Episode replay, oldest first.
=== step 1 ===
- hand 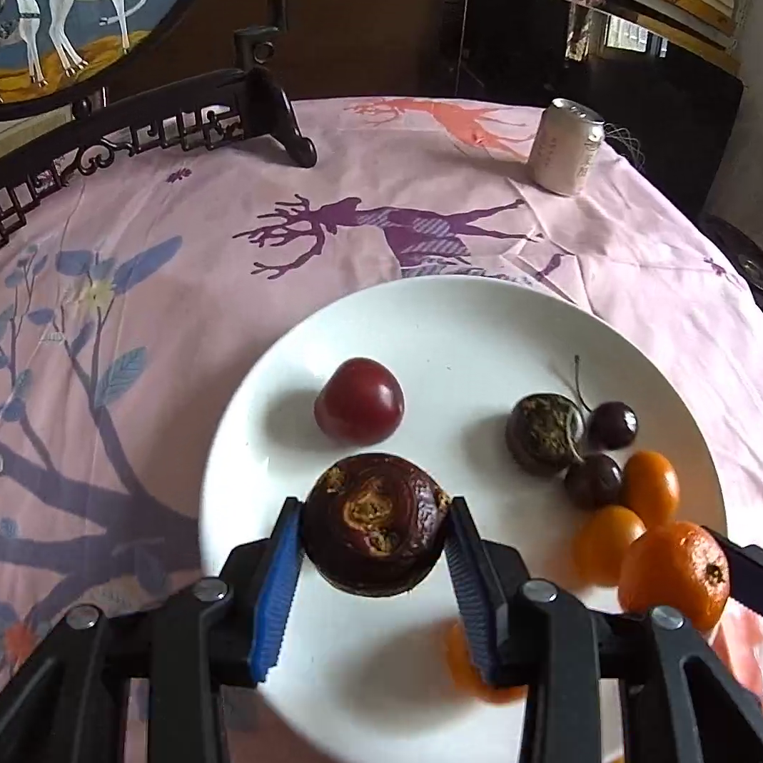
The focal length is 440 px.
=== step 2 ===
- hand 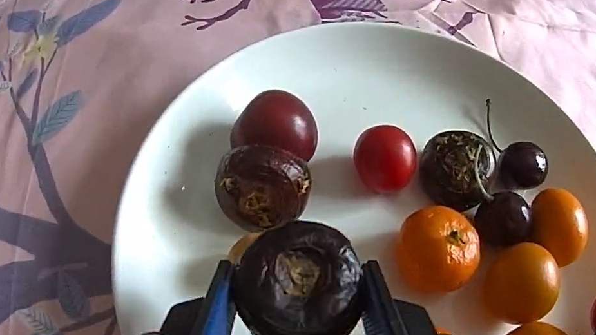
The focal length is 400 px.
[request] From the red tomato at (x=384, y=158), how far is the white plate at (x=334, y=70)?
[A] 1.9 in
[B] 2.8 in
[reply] B
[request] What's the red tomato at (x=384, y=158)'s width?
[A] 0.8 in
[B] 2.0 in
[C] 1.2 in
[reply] C
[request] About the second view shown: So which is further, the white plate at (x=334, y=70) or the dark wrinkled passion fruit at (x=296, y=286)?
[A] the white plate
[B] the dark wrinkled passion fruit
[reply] A
